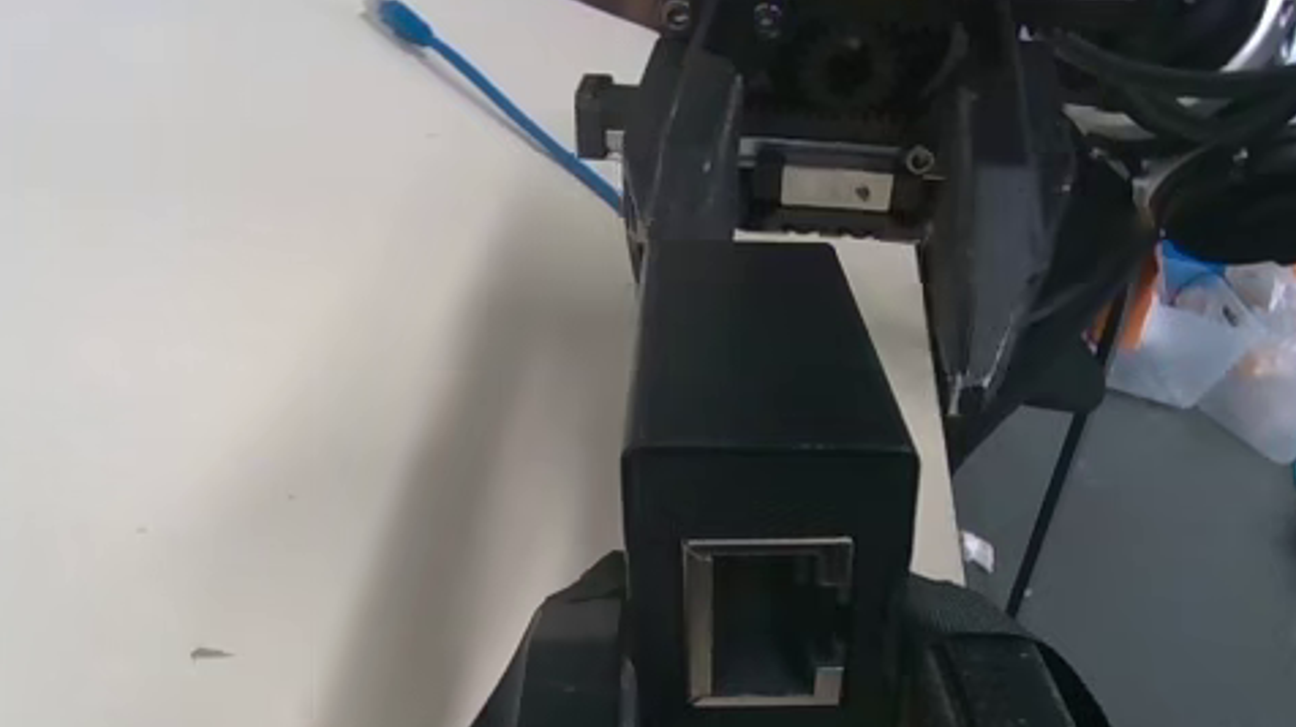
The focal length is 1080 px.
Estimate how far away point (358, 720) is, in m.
0.194
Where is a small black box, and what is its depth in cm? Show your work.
Position in the image: (766, 439)
Edges: (633, 627), (894, 627)
Size in the image = 894 - 633 = 261 px
Real size ≈ 1.9 cm
Distance from the camera = focal length × real size / size in the image = 1080 × 1.9 / 261 = 7.9 cm
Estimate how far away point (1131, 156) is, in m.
0.324
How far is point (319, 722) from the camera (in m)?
0.191
